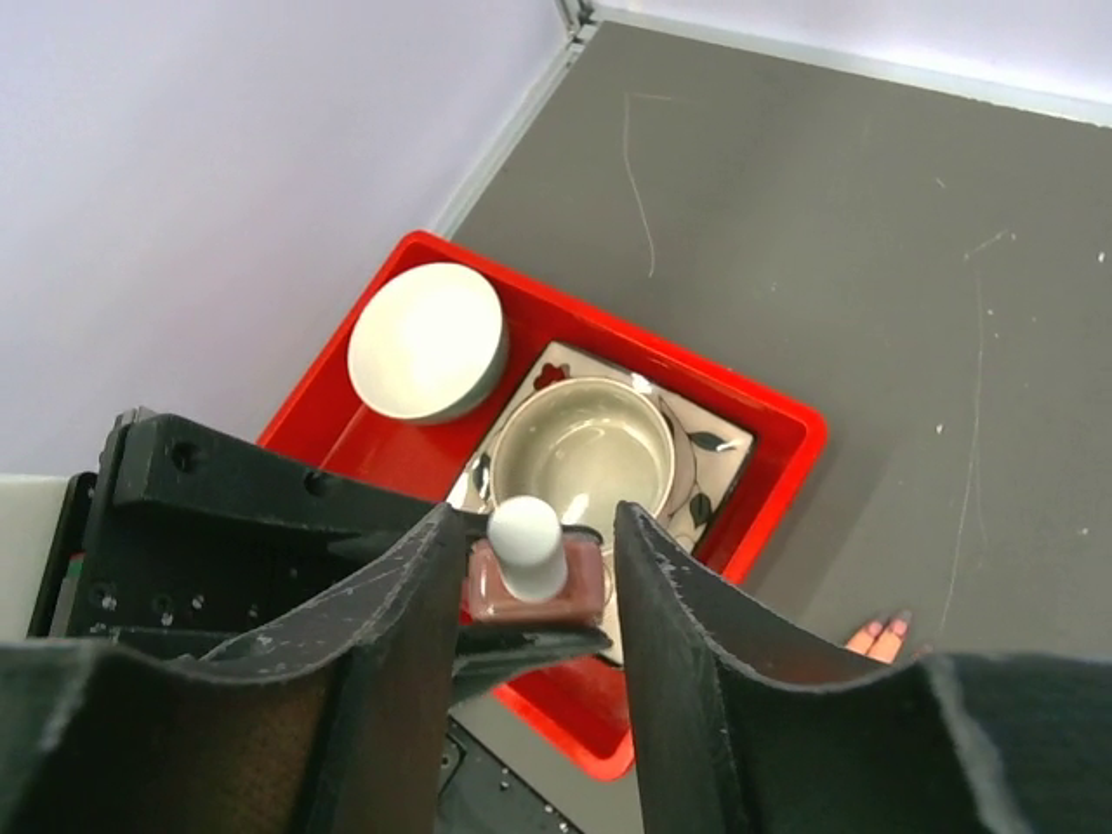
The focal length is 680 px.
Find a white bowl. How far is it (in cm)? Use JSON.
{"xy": [426, 348], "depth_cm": 62.1}
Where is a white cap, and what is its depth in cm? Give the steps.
Location: (523, 529)
Opposite edges: (497, 559), (561, 538)
Size in pixels = √((561 − 497)² + (559 − 538)²) = 67 px
Actual size ≈ 1.5 cm
Distance = focal length × actual size / size in pixels = 680 × 1.5 / 67 = 15.2 cm
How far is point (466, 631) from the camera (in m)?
0.174
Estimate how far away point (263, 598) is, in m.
0.179
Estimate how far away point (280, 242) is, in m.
0.677
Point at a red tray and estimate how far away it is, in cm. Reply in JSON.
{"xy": [574, 702], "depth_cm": 51.5}
